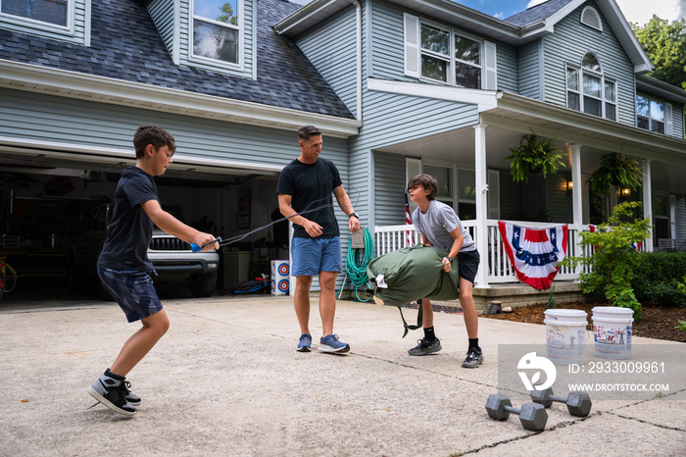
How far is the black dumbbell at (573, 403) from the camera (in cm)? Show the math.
Edge pixels: (530, 396), (591, 406)
True size ≈ 31.4 cm
Size in the image = √((591 − 530)² + (406 − 396)²) = 62 px
Focal length ≈ 530 px
Distance from the camera = focal length × true size / size in the image = 530 × 31.4 / 62 = 268.4 cm
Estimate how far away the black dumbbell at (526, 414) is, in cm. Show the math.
Edge pixels: (485, 405), (547, 420)
True size ≈ 30.4 cm
Size in the image = √((547 − 485)² + (420 − 405)²) = 64 px
Distance from the camera = focal length × true size / size in the image = 530 × 30.4 / 64 = 251.8 cm
